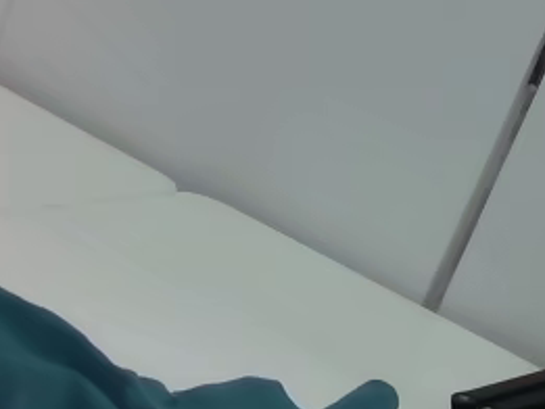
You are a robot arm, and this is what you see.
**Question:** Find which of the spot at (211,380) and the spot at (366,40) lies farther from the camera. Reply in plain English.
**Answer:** The spot at (366,40) is further.

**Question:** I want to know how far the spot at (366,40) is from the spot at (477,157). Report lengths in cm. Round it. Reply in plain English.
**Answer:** About 11 cm apart.

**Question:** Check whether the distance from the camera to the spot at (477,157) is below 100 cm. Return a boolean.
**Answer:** True

